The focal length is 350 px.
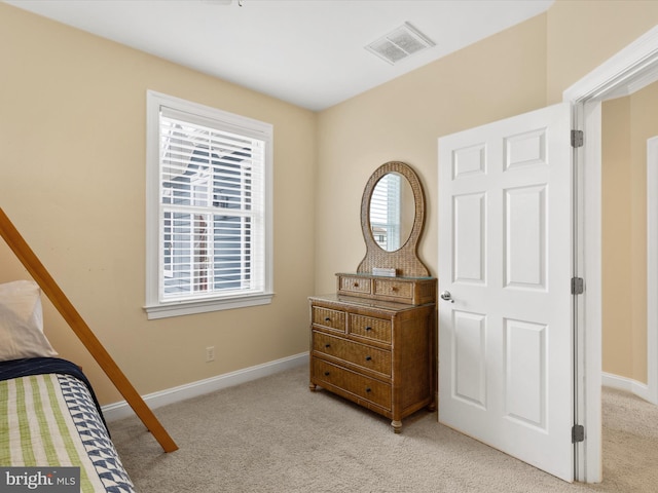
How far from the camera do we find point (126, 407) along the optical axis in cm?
266

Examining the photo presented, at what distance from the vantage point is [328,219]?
3834 millimetres

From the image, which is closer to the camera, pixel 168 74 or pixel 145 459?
pixel 145 459

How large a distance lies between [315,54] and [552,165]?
1908mm

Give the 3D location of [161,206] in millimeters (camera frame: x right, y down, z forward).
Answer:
(-1359, -322, 2879)

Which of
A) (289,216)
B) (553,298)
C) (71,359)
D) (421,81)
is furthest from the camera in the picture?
(289,216)

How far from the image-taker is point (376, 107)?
335 cm

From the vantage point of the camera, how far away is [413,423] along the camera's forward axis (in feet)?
8.39

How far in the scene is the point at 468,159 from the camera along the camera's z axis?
238 cm

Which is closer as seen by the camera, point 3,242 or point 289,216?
point 3,242

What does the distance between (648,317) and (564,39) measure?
2291 millimetres

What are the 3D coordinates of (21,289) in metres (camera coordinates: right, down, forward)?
(-1.73, 0.24, 1.98)

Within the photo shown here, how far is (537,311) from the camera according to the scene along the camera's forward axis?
6.68 ft

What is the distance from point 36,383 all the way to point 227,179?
7.18 ft

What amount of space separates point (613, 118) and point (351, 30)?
2.49 m

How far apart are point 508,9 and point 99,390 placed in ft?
12.6

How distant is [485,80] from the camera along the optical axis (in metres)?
2.60

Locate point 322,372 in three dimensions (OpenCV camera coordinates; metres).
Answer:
(-0.06, 1.08, 3.04)

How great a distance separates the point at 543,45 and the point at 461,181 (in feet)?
3.28

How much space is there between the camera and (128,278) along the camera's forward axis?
271cm

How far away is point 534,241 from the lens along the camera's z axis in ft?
6.73

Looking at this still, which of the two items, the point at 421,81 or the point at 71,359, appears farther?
the point at 421,81

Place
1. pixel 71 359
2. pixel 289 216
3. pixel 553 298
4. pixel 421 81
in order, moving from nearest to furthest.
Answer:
1. pixel 553 298
2. pixel 71 359
3. pixel 421 81
4. pixel 289 216
